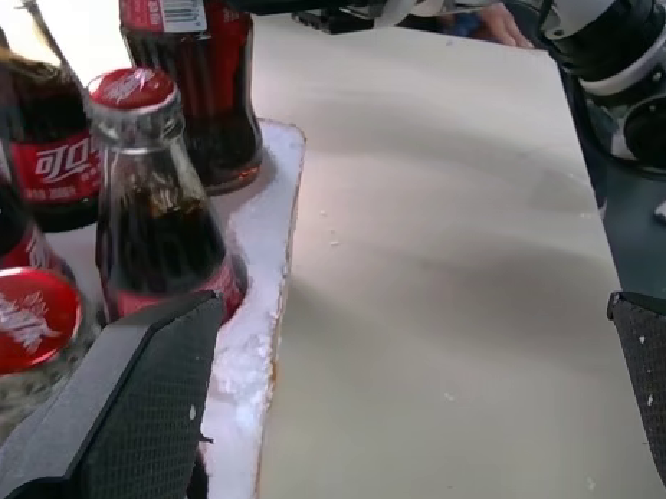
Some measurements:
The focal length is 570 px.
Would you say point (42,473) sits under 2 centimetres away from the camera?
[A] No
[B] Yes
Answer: A
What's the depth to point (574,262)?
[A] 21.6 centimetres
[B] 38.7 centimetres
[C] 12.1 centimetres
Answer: B
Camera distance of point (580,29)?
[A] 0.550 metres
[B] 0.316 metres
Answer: B
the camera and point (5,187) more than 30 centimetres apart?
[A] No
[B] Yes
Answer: A
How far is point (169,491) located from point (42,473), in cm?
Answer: 2.3 centimetres
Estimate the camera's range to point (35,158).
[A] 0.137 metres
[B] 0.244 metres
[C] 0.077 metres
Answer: B
